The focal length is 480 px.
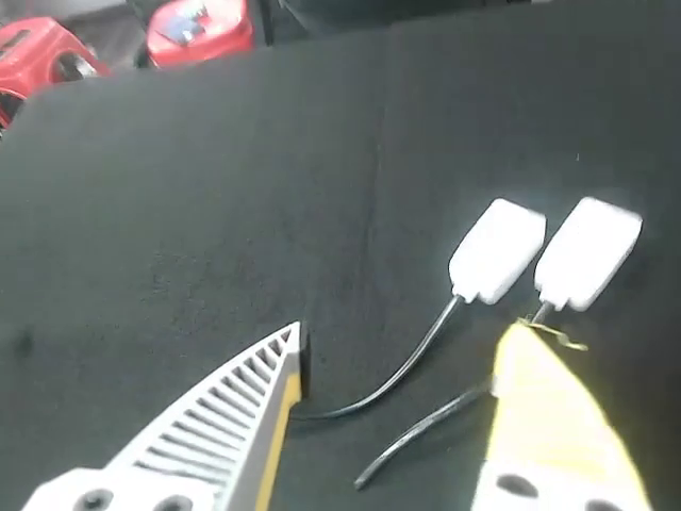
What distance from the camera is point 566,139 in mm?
318

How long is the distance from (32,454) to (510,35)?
1.569ft

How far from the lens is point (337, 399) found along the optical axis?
0.886ft

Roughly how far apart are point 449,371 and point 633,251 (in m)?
0.117

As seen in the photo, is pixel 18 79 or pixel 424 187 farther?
pixel 18 79

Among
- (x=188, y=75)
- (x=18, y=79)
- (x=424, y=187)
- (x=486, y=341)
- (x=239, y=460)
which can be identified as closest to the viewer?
(x=239, y=460)

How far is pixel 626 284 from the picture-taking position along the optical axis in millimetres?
248

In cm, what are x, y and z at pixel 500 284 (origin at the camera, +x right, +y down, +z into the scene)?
(8.6, 1.4, 25.8)

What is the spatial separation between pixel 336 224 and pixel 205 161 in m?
0.179

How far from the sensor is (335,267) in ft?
1.068

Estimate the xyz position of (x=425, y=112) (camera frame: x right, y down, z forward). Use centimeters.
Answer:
(6.8, -11.6, 38.3)

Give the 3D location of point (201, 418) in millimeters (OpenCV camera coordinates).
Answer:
(-27, 31, 93)

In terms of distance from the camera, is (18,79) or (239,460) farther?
(18,79)

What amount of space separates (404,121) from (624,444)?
27.0cm

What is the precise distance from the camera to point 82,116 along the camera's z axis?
62.0cm

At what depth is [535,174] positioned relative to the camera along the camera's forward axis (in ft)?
1.018

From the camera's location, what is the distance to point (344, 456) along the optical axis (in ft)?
0.823

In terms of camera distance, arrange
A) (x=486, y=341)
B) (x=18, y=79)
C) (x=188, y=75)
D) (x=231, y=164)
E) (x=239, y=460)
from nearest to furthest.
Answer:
(x=239, y=460), (x=486, y=341), (x=231, y=164), (x=188, y=75), (x=18, y=79)

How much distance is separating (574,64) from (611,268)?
19.4 centimetres

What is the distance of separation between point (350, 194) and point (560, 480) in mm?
300

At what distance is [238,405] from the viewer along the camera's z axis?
0.318 ft

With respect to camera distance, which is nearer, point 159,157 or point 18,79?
point 159,157

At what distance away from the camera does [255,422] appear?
0.305 feet
